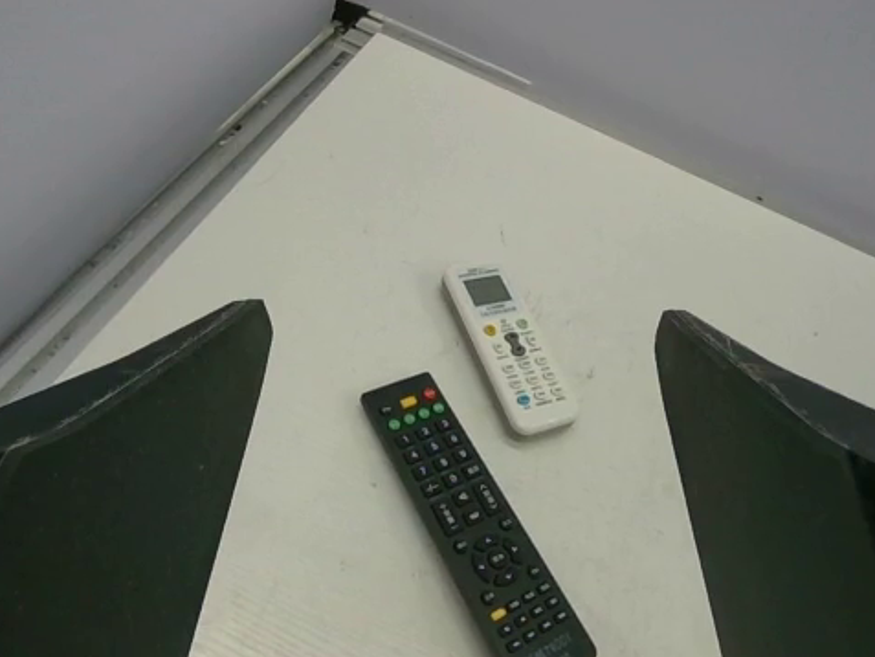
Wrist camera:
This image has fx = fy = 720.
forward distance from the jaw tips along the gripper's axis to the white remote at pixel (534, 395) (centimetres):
12.8
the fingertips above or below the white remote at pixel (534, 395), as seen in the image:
above
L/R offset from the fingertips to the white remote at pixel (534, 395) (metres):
0.034 to the right
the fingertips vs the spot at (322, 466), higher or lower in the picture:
higher
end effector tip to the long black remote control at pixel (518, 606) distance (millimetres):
265
